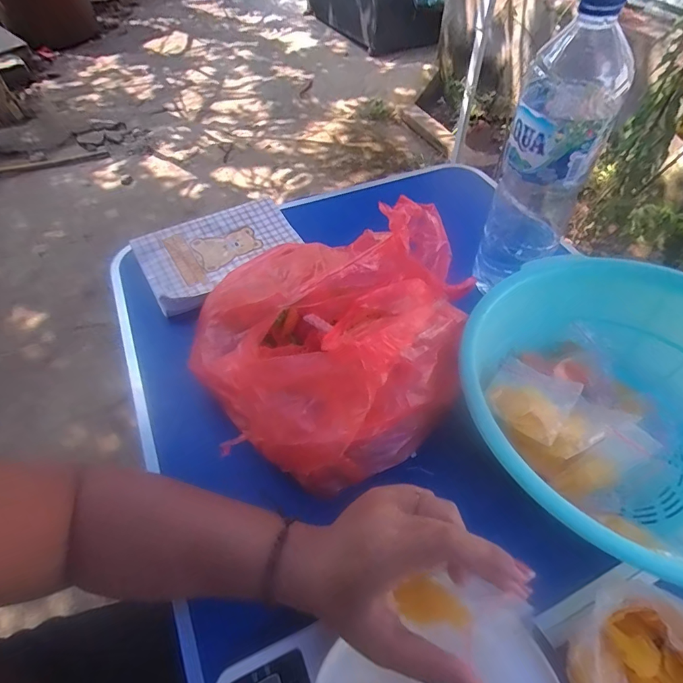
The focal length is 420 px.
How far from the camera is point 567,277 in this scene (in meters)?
0.437

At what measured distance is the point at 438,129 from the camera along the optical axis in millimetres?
1941

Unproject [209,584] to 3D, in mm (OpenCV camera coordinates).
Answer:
(-93, 171, 296)

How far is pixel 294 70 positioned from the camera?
2389 mm

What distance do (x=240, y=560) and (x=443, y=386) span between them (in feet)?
0.689

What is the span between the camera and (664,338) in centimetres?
44.6

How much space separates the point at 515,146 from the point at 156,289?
42.8 centimetres

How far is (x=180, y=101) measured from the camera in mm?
2135

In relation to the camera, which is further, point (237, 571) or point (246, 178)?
point (246, 178)

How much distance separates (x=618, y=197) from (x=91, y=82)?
244.3 cm

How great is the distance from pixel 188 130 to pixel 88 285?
1064mm

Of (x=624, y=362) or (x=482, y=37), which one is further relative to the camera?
(x=482, y=37)

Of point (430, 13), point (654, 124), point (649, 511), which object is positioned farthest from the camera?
point (430, 13)

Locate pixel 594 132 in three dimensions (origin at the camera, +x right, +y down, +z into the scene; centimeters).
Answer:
(21.6, -17.8, 35.9)

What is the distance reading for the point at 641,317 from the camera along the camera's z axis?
44.8 centimetres

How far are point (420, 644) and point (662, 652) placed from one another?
204 millimetres

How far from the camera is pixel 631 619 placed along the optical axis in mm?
310

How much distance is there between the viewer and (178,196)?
70.80 inches

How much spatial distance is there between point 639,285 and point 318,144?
183.9cm

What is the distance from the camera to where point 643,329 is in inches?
17.83

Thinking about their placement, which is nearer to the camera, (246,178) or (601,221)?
(601,221)

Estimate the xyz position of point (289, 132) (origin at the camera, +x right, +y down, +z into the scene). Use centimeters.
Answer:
(-26.0, -103.9, 209.0)

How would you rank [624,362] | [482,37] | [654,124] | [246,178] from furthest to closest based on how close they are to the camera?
[246,178] → [482,37] → [654,124] → [624,362]
